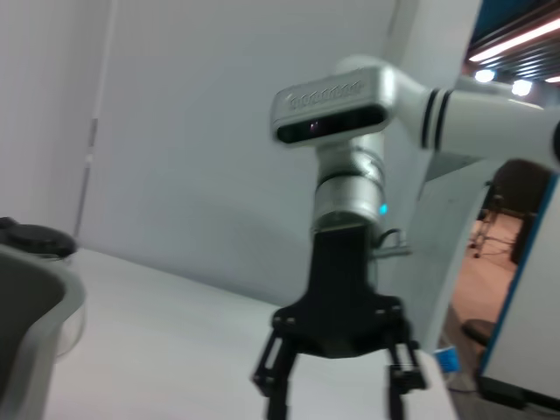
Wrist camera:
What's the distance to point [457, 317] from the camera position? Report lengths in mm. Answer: 2710 mm.
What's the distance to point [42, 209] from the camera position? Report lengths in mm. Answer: 726 mm.
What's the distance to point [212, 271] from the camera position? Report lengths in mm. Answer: 853 mm.
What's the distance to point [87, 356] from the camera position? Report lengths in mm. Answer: 563 mm.
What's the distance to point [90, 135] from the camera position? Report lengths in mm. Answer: 802 mm.
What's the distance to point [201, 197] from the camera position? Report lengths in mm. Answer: 824 mm.
